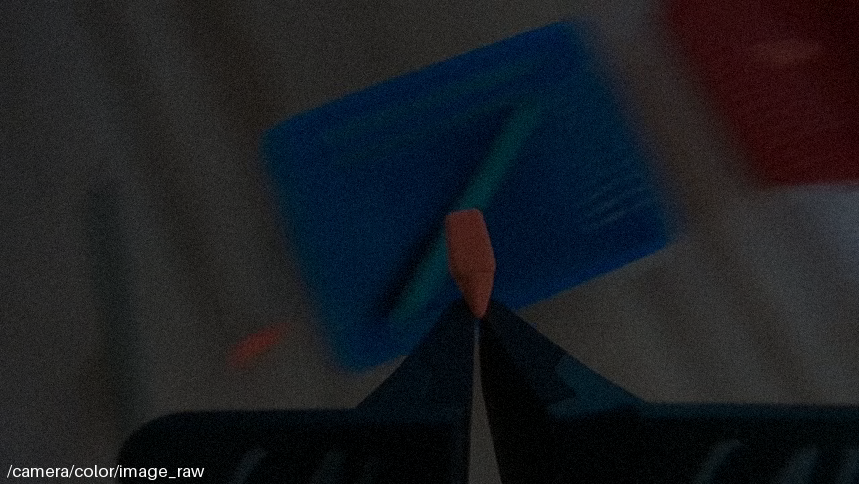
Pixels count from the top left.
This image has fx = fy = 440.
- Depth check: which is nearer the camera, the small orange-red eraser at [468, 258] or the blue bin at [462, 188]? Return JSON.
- {"result": "small orange-red eraser"}
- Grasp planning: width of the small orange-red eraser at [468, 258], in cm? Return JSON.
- {"result_cm": 1.1}
